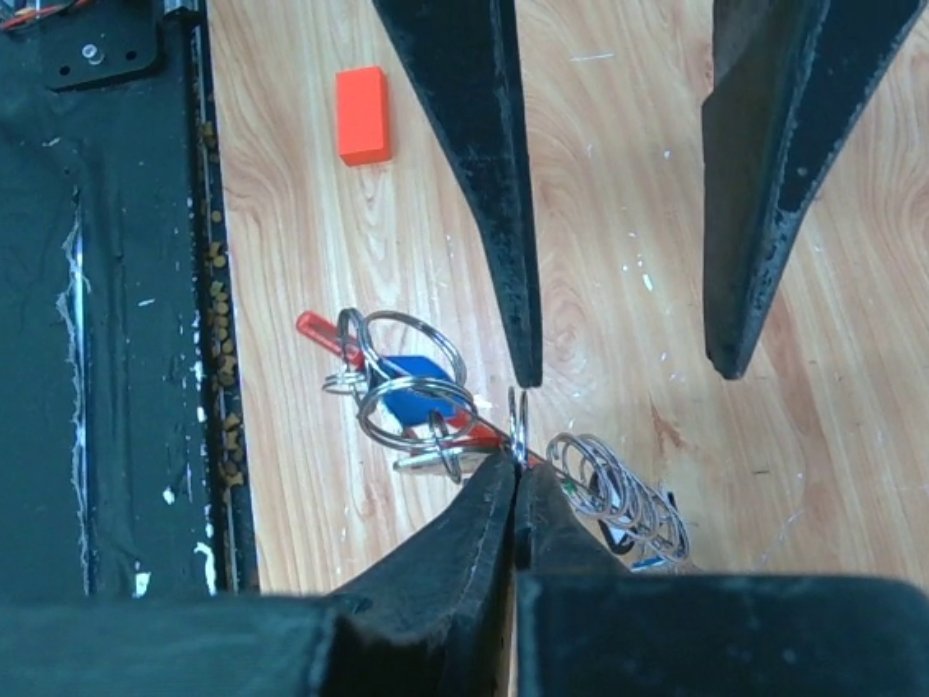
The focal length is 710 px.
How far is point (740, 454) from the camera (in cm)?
32.4
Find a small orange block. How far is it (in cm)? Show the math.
Position in the image: (362, 94)
Opposite edges: (359, 70), (365, 164)
Span in pixels = sqrt((365 - 359)^2 + (164 - 70)^2) = 94 px
Physical span ≈ 5.3 cm
Depth = focal length * physical span / span in pixels = 710 * 5.3 / 94 = 40.0 cm
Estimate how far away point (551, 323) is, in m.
0.35
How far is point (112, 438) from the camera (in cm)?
35.6
